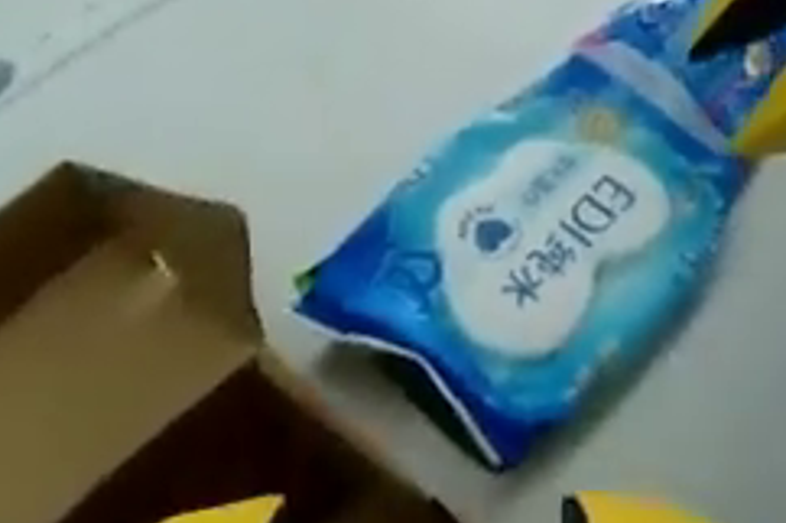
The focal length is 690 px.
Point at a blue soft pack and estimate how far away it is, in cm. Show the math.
Location: (540, 251)
Edge pixels: (436, 152), (641, 356)
Apparent size = sqrt((641 - 436)^2 + (356 - 152)^2) = 289 px
Physical size: about 11.9 cm
Distance from the camera = focal length * physical size / apparent size = 690 * 11.9 / 289 = 28.4 cm
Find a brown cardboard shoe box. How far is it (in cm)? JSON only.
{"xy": [69, 384], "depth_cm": 19.4}
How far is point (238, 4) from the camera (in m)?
0.417
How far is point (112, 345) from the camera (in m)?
0.206
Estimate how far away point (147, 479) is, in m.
0.162
